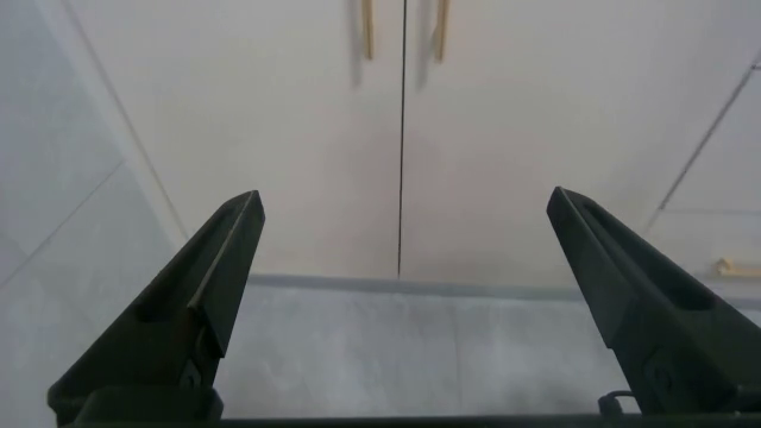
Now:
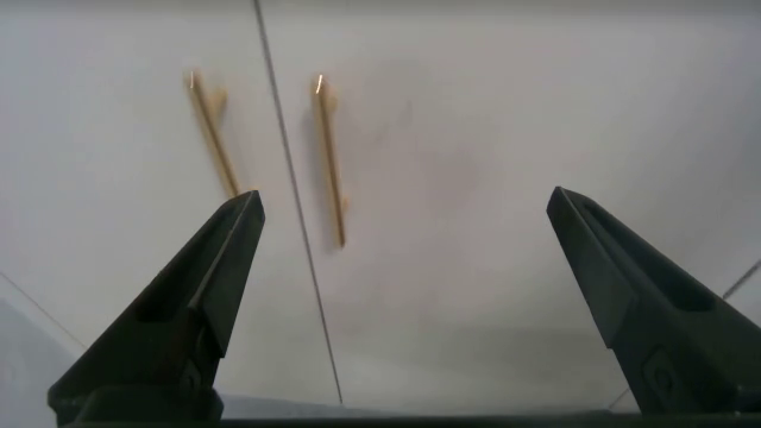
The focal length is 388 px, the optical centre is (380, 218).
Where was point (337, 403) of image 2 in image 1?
[394, 277]
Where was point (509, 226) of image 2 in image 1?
[556, 47]
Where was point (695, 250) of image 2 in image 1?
[685, 66]
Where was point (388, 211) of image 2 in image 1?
[472, 35]
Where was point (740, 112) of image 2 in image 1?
out of view
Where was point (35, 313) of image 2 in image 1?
[161, 171]
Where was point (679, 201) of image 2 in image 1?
[674, 17]
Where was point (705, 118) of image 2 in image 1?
out of view
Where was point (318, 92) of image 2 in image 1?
out of view
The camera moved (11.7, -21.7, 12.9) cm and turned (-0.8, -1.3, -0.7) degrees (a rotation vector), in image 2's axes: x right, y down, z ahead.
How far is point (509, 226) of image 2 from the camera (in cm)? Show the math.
In image 1: (556, 47)
Lens distortion: small
Without the rotation = (556, 47) rotated by (0.8, 1.3, 0.7) degrees = (570, 41)
Parallax in y = 41 − 226 = -185 px
Pixels from centre = 41 − 218 = -177 px
Depth = (focal length × move down − pixels from centre × move ahead) / parallax = (388 × (-21.7) − (-177) × 12.9) / (-185) = (-8419.6 − (-2283.3)) / (-185) = -6136.3 / (-185) = 33.2 cm
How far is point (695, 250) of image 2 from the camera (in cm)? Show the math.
In image 1: (685, 66)
Lens distortion: small
Without the rotation = (685, 66) rotated by (0.8, 1.3, 0.7) degrees = (703, 61)
Parallax in y = 61 − 250 = -189 px
Pixels from centre = 61 − 218 = -157 px
Depth = (focal length × move down − pixels from centre × move ahead) / parallax = (388 × (-21.7) − (-157) × 12.9) / (-189) = (-8419.6 − (-2025.3)) / (-189) = -6394.3 / (-189) = 33.8 cm
